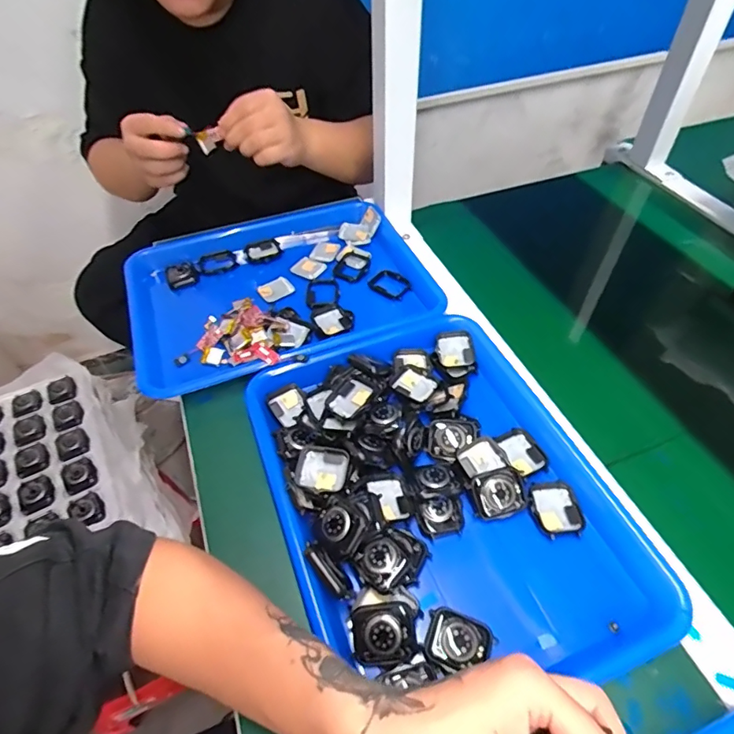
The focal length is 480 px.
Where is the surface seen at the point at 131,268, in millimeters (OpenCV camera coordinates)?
(-278, -117, 568)

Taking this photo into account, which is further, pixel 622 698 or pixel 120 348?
pixel 120 348

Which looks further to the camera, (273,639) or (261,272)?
(261,272)

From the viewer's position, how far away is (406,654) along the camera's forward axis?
32.4 centimetres

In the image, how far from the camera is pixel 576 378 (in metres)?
1.050

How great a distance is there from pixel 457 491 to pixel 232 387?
9.54 inches

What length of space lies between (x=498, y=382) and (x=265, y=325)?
9.81 inches

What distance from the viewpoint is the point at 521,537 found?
38.1cm

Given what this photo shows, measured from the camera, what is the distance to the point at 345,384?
0.443m

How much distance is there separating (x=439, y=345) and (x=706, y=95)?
1.604 metres

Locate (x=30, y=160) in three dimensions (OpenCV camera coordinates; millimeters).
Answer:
(-639, -392, 913)

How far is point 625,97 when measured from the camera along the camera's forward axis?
134.7 centimetres

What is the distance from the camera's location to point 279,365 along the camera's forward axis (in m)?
0.474

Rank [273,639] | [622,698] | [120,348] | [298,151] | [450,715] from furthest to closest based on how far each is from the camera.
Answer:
[120,348] > [298,151] > [622,698] > [273,639] > [450,715]

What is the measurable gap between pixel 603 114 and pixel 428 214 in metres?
1.016

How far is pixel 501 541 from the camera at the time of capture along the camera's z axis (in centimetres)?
38.2

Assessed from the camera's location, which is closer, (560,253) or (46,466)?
(46,466)

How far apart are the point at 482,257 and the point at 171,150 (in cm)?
50.3

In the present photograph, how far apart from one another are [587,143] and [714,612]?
143.0 cm

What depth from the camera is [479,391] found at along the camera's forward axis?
18.59 inches

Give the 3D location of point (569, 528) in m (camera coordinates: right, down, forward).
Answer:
(0.160, 0.128, 0.381)

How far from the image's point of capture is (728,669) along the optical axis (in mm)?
325

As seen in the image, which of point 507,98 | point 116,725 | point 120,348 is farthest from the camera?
point 120,348
